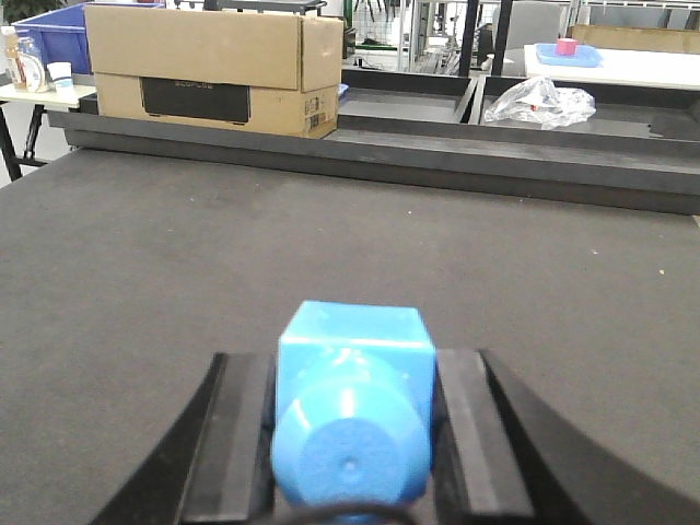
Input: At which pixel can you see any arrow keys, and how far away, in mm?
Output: no arrow keys in view
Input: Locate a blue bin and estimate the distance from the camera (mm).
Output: [44, 26], 1741 millimeters
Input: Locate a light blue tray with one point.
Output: [569, 60]
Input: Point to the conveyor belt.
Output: [165, 252]
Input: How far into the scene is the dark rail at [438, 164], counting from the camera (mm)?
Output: 1027
